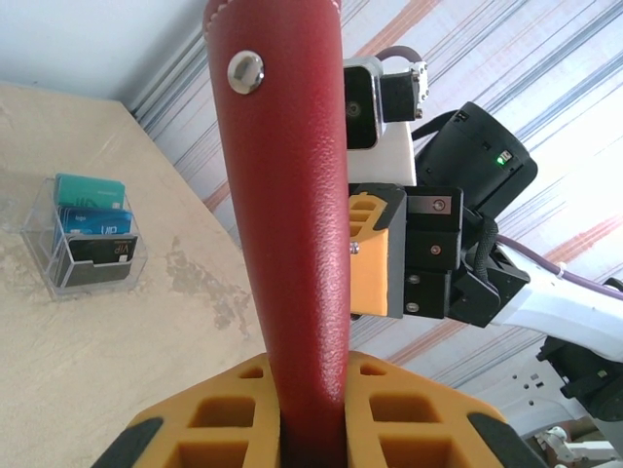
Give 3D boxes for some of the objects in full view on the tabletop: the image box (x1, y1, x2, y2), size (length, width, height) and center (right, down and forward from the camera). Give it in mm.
1. clear plastic card holder: [21, 178, 147, 299], [119, 115, 53], [-261, 7, 451] mm

